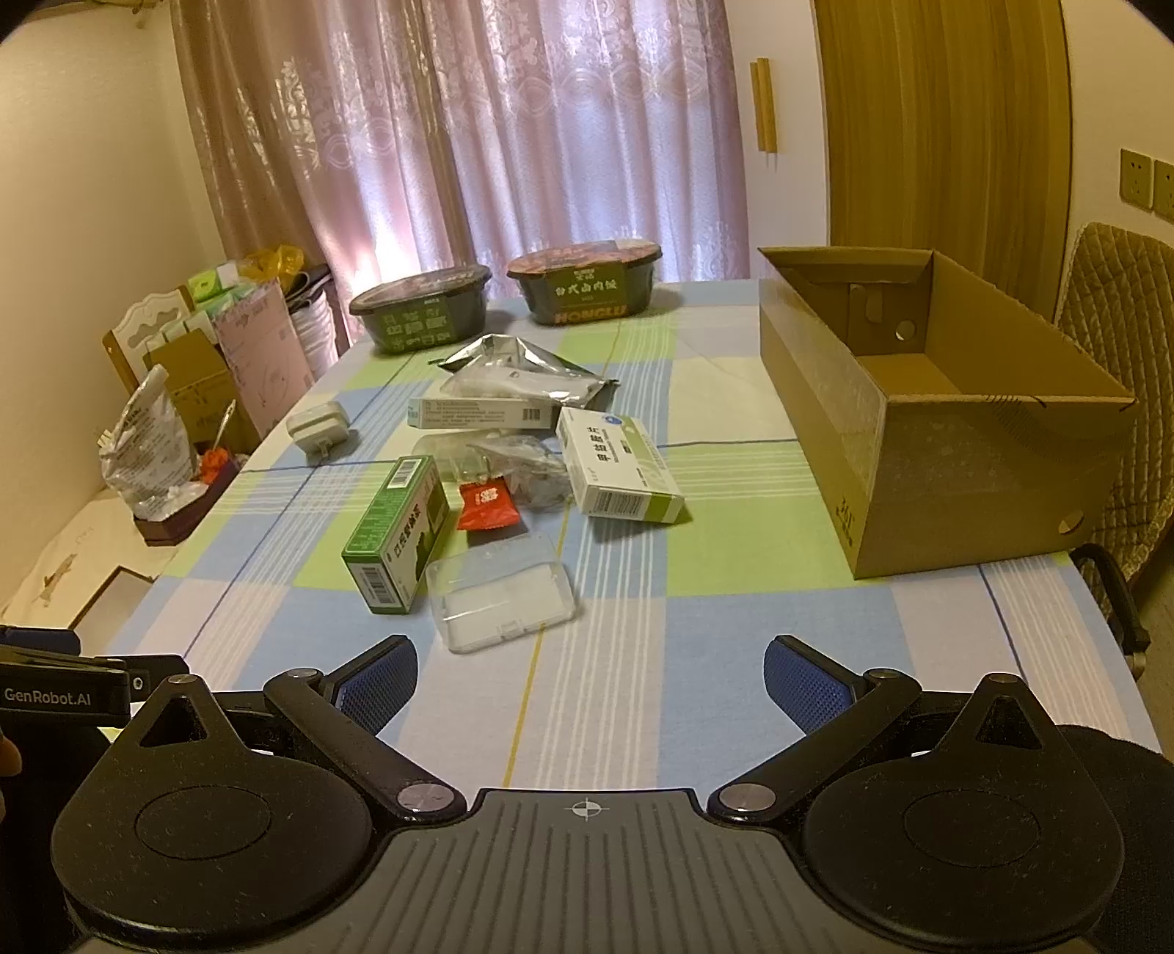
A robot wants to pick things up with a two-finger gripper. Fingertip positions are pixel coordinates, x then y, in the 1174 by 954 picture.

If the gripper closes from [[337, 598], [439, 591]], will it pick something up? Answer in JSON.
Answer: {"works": false, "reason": "off_balance"}

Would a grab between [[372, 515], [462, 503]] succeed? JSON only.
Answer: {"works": true}

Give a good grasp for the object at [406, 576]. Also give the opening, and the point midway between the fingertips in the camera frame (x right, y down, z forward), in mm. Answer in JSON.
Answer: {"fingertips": [[342, 569], [437, 560]], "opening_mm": 74, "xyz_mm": [-134, 39, 357]}

